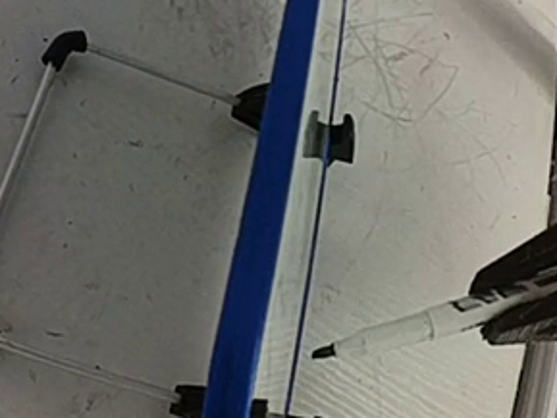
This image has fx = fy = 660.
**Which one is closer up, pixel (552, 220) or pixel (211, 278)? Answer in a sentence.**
That's pixel (211, 278).

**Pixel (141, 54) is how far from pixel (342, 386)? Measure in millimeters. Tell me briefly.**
Just about 201 millimeters.

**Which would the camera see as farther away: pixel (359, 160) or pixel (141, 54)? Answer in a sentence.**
That's pixel (359, 160).

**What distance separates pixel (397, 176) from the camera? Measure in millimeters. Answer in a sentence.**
It's about 404 millimeters away.

